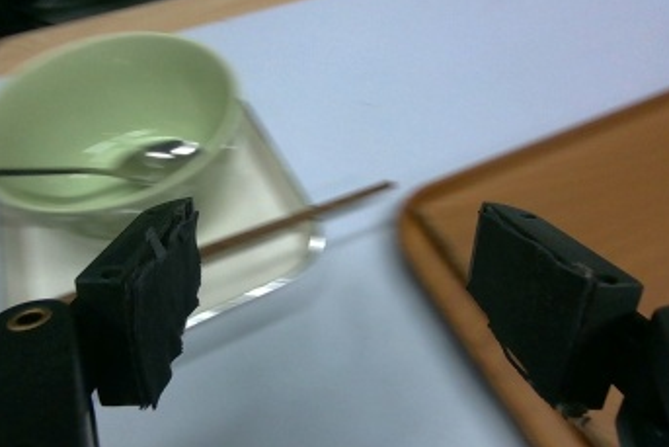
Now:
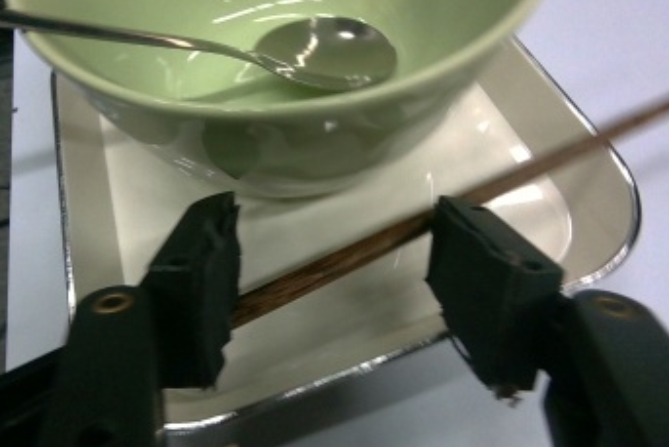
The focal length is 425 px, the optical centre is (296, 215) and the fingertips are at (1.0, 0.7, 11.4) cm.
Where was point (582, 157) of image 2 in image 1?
[303, 222]
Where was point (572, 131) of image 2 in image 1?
[298, 201]
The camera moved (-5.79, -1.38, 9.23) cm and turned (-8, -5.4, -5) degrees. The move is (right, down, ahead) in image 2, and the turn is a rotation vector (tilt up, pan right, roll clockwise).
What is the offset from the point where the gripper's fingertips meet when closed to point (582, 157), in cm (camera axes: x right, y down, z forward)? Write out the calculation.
In image 1: (303, 222)
Lens distortion: small
Corrected for the turn = (303, 222) rotated by (8, 5.4, 5) degrees = (345, 165)
Shift in x = 345 - 582 = -237 px
Pixels from centre = 345 - 296 = 49 px
Depth = (focal length · move right - pixels from centre · move ahead) / shift = (425 · (-5.79) - 49 · 9.23) / (-237) = (-2460.75 - 452.27) / (-237) = -2913.02 / (-237) = 12.3 cm
Right of the camera = (x - centre x) · depth / focal length = (582 - 296) · 12.3 / 425 = 8.3 cm
Down from the camera = (y - centre y) · depth / focal length = (157 - 215) · 12.3 / 425 = -1.7 cm
From the fingertips = (right, down, depth) - fingertips = (8.3, -1.7, 12.3) - (1.0, 0.7, 11.4) = (7.3, -2.4, 0.9) cm
Between the fingers? no
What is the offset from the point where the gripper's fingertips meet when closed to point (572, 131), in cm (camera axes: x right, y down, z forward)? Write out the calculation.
In image 1: (298, 201)
Lens distortion: small
Corrected for the turn = (298, 201) rotated by (8, 5.4, 5) degrees = (342, 143)
Shift in x = 342 - 572 = -230 px
Pixels from centre = 342 - 296 = 46 px
Depth = (focal length · move right - pixels from centre · move ahead) / shift = (425 · (-5.79) - 46 · 9.23) / (-230) = (-2460.75 - 424.58) / (-230) = -2885.33 / (-230) = 12.5 cm
Right of the camera = (x - centre x) · depth / focal length = (572 - 296) · 12.5 / 425 = 8.1 cm
Down from the camera = (y - centre y) · depth / focal length = (131 - 215) · 12.5 / 425 = -2.5 cm
From the fingertips = (right, down, depth) - fingertips = (8.1, -2.5, 12.5) - (1.0, 0.7, 11.4) = (7.1, -3.2, 1.1) cm
Between the fingers? no
